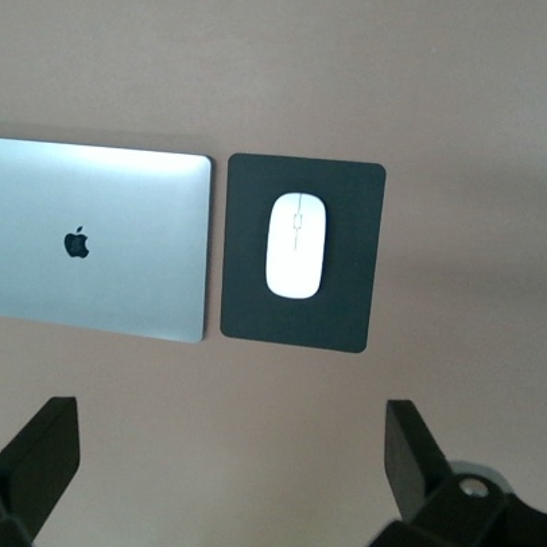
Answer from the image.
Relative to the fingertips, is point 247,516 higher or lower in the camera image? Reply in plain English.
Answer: In the camera image, point 247,516 appears lower than the fingertips.
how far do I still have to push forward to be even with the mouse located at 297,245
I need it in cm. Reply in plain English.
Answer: The mouse located at 297,245 is 38.4 cm ahead.
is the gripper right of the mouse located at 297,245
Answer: no
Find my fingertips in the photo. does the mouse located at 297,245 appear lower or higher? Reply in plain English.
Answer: The mouse located at 297,245 is higher in the photo.
